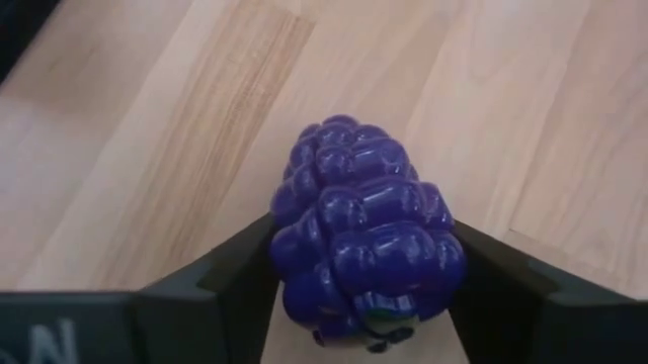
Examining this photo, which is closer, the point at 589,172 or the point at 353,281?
the point at 353,281

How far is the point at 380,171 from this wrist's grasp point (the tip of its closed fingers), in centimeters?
3.2

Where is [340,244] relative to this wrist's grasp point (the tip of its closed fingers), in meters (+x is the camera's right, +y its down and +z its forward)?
(-0.006, -0.004, -0.034)

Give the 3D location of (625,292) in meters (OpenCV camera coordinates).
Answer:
(0.102, 0.038, 0.110)

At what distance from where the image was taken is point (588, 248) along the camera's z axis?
0.112 metres

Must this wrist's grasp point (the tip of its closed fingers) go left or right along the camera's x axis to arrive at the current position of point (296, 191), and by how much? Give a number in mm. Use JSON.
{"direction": "left", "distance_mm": 18}

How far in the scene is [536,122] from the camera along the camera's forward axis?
11.9cm

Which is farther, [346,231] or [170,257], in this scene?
[170,257]

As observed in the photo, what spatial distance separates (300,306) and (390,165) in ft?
0.137

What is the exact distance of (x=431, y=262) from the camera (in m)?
0.074

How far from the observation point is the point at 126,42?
0.120m

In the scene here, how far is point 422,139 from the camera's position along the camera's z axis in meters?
0.117

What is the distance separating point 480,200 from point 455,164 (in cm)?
1.5

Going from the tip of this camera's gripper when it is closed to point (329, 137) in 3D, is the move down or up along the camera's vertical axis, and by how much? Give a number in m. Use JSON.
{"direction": "up", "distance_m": 0.030}

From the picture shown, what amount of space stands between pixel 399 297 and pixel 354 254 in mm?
14

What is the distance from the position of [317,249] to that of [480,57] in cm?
9.8

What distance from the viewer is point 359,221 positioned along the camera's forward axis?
0.256 ft

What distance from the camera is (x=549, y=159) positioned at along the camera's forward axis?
11.7 centimetres

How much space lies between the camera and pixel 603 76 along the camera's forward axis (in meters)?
0.123

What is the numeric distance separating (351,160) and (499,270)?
43 mm

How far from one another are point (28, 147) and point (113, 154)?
1.15 inches

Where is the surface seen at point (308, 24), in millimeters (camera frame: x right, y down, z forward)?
(-5, -58, 123)

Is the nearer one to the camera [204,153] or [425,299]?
[425,299]

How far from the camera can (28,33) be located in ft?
0.389

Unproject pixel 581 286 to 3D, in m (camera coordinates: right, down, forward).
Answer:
(0.051, 0.021, 0.064)
